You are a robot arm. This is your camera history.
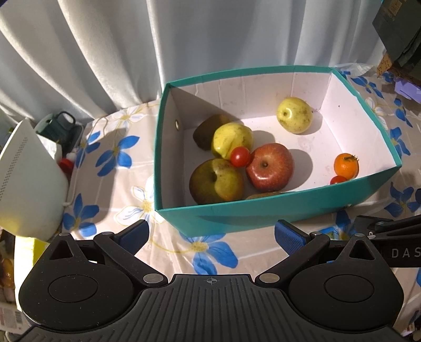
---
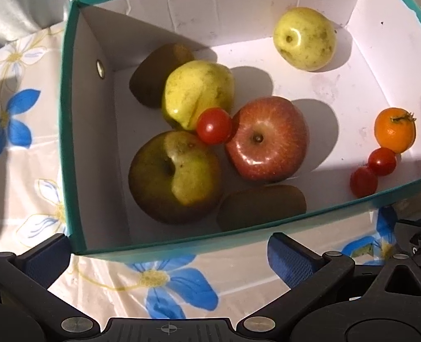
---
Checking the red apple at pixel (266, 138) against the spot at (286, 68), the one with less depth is the red apple at pixel (266, 138).
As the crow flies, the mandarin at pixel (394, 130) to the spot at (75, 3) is 293mm.
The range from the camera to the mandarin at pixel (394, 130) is 237mm.
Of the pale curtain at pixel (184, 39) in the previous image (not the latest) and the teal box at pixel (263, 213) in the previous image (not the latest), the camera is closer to the teal box.
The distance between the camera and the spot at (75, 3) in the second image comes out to 209mm.
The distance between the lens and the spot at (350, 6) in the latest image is 282mm.
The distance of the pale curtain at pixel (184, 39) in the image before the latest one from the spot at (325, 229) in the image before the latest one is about 408mm.
